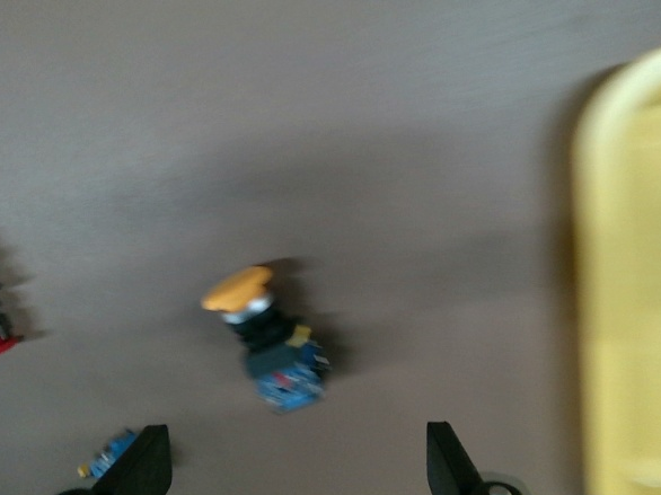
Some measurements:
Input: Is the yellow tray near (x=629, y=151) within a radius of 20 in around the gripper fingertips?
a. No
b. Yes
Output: b
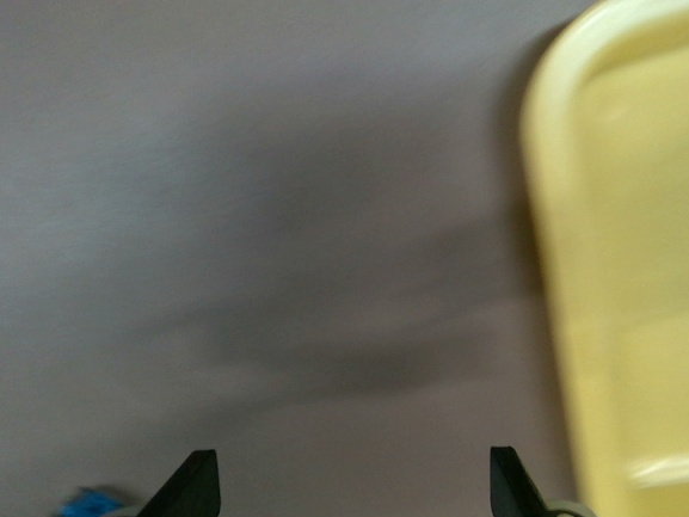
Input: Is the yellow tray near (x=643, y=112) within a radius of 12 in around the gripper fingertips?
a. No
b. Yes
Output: b
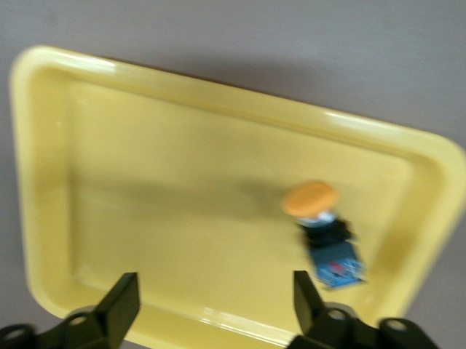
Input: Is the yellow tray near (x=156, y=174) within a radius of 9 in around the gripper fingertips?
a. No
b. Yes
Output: b
